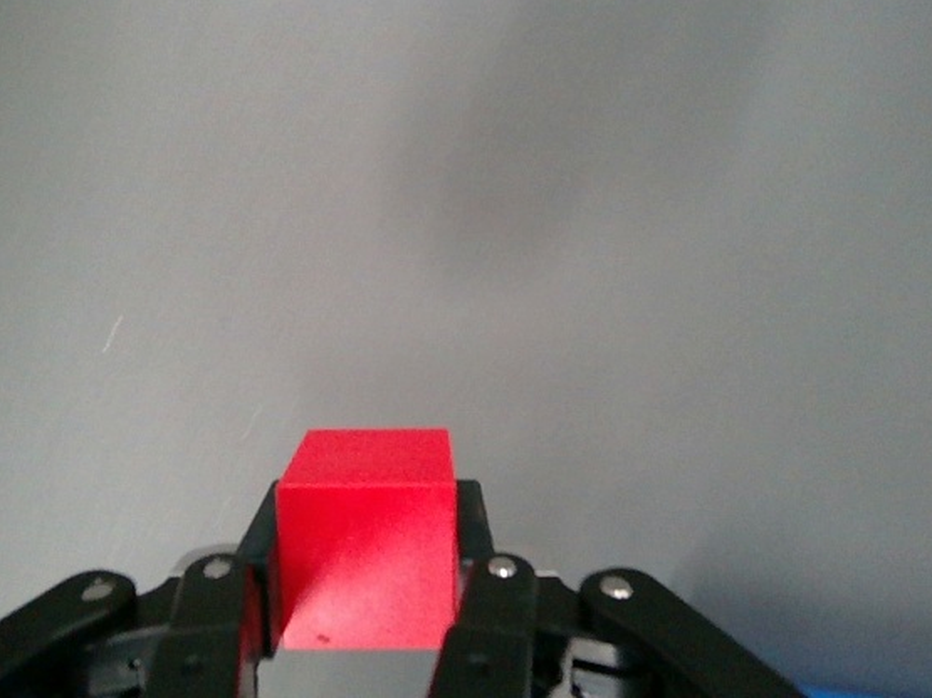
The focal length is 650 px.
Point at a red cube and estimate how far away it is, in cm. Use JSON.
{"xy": [363, 495], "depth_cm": 13.3}
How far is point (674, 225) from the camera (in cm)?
28.5
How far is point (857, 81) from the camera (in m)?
0.282
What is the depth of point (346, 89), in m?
0.263
